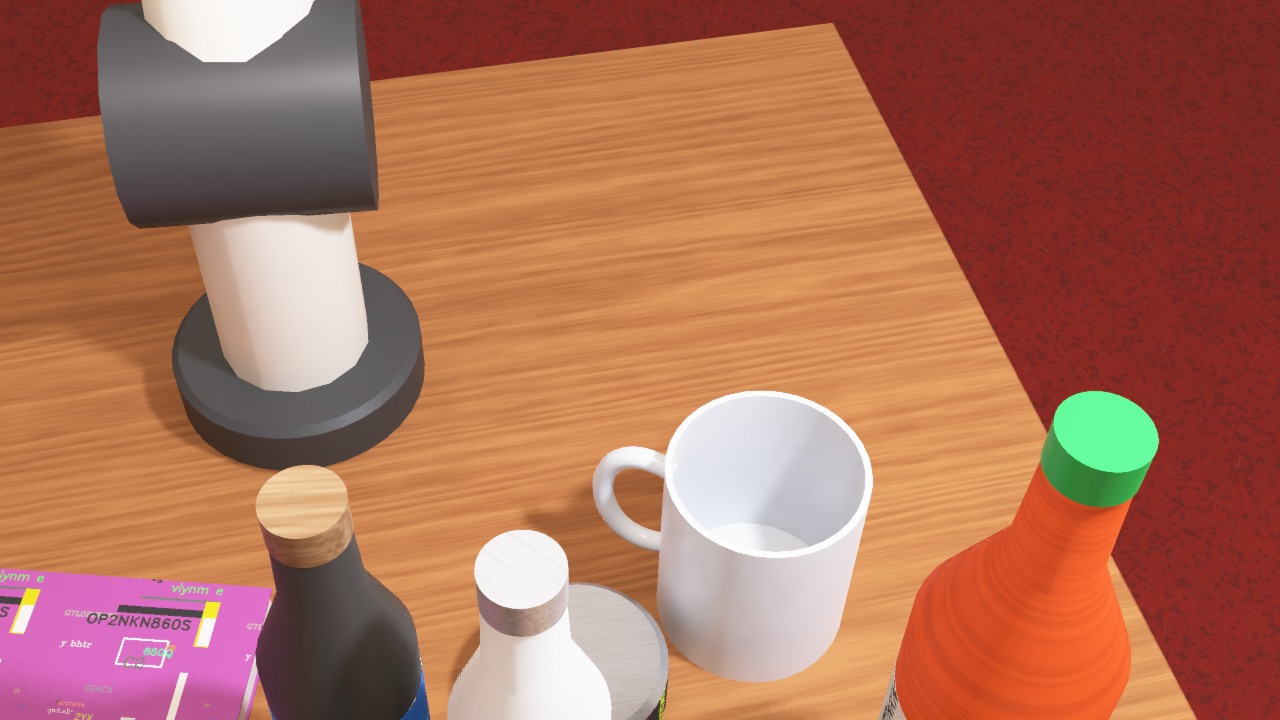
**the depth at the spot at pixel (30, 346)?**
about 33.4 inches

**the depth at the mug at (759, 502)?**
about 30.0 inches

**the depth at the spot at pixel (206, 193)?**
about 26.1 inches

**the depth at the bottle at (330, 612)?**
about 20.8 inches

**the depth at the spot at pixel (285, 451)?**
about 30.7 inches

